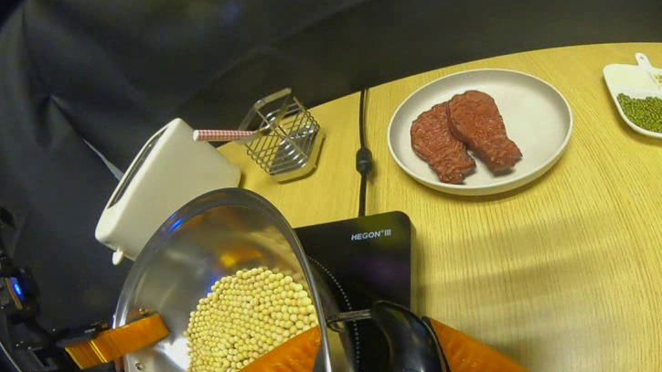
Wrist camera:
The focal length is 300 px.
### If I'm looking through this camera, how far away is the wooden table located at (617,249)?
The wooden table located at (617,249) sits about 13.8 cm away.

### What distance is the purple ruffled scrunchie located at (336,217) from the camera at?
I can't answer that: there isn't a purple ruffled scrunchie in the photo.

